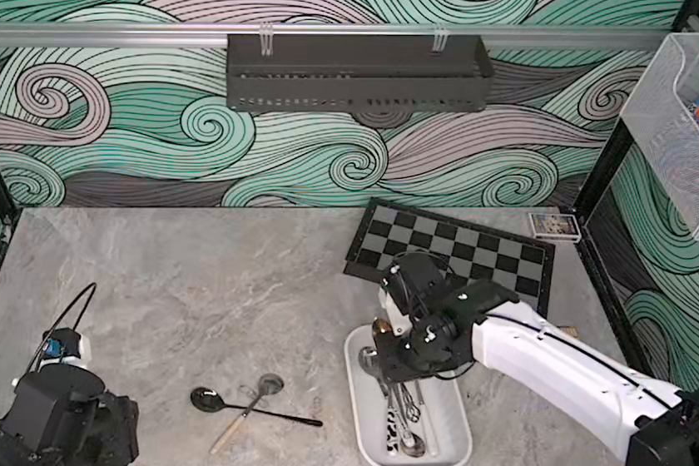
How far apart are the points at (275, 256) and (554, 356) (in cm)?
66.9
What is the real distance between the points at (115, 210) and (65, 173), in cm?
12.1
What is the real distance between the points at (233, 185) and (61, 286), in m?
0.390
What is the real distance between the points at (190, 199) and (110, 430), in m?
0.712
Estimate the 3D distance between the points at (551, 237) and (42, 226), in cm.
100.8
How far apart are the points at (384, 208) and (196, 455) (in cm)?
59.4
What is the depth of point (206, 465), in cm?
89.8
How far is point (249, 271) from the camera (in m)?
1.141
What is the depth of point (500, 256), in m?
1.115
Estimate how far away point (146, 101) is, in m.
1.100
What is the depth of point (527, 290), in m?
1.069
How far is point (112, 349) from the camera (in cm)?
103.5
